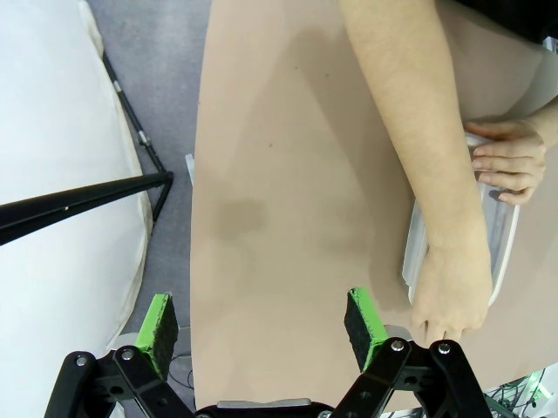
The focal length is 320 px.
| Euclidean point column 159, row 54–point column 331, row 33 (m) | 1.05 |
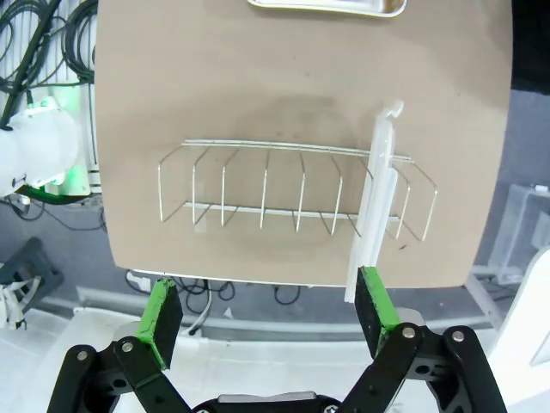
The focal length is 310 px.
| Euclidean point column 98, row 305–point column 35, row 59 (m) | 1.73 |
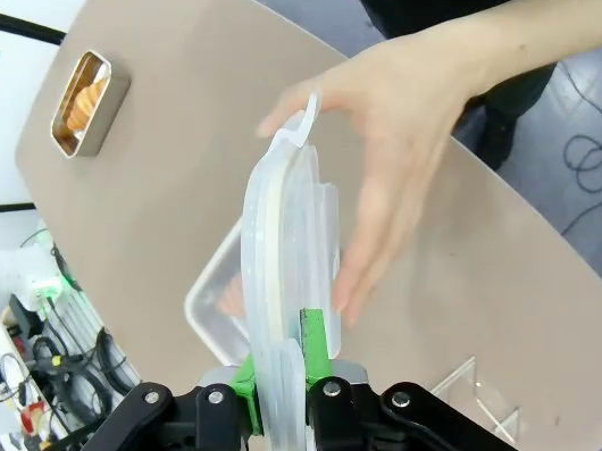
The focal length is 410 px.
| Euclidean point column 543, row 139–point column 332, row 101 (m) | 1.11 |
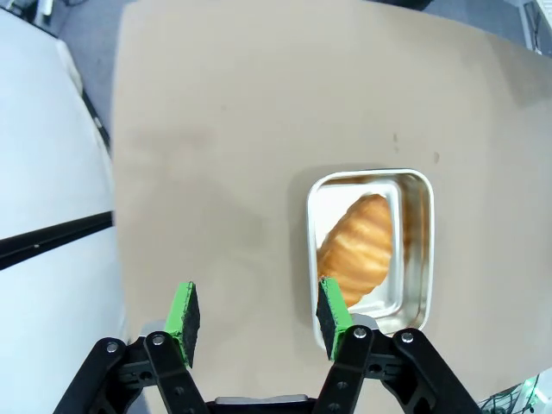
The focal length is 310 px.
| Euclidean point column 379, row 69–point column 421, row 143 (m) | 0.10 |
